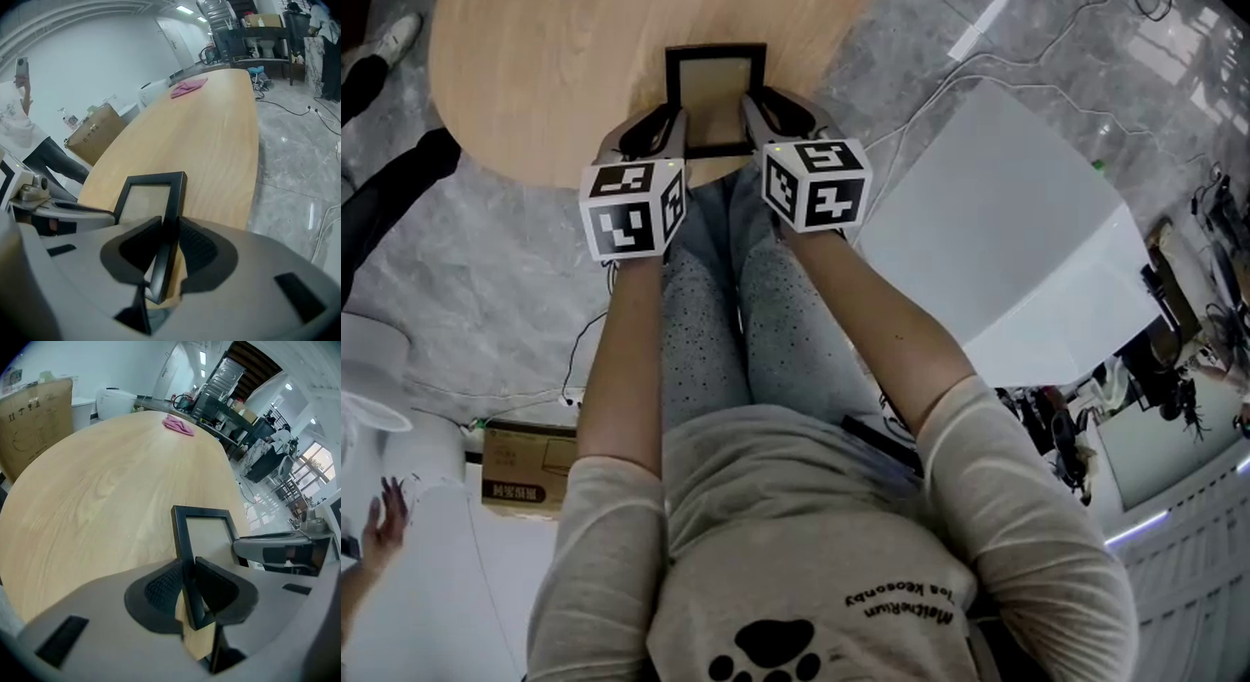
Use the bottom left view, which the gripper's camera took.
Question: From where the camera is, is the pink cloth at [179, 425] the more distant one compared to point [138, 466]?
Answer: yes

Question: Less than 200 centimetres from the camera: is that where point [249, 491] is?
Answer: yes

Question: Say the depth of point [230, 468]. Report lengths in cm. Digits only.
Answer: 33.0

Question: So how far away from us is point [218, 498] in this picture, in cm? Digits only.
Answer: 19.7

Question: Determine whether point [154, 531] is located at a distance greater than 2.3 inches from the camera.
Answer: yes

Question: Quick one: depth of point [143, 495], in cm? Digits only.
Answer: 14.6

